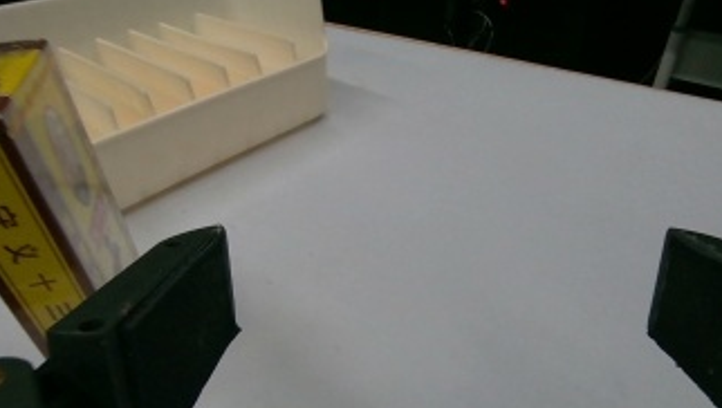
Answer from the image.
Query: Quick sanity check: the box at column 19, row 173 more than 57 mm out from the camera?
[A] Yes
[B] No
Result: A
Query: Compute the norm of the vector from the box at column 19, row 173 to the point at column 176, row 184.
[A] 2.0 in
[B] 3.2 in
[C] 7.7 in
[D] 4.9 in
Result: C
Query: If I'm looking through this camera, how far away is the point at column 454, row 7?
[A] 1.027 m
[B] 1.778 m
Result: B
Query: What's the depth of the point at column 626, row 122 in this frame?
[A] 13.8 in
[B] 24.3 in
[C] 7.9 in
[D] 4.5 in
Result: A
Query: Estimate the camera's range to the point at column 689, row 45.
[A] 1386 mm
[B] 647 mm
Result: A
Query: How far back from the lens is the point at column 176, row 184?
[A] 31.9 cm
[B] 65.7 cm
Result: A
